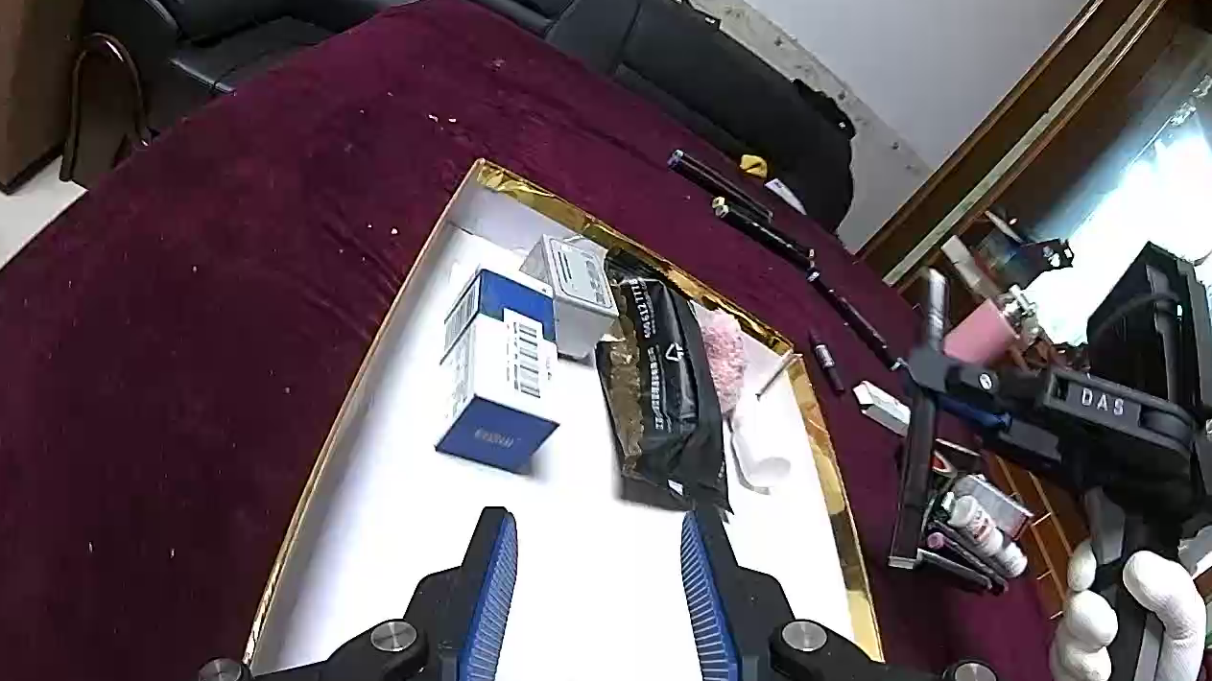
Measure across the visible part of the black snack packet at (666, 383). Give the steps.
True span ≈ 5.0 cm
Opposite edges: (605, 398), (709, 373)
Span in the image = √((709 − 605)² + (398 − 373)²) = 107 px
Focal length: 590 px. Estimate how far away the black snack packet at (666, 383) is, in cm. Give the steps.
Depth = focal length × true span ÷ span in the image = 590 × 5.0 ÷ 107 = 27.6 cm
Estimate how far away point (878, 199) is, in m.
1.90
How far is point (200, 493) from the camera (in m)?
0.14
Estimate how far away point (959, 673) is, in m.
0.06
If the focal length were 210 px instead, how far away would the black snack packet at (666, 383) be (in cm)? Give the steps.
Depth = focal length × true span ÷ span in the image = 210 × 5.0 ÷ 107 = 9.8 cm
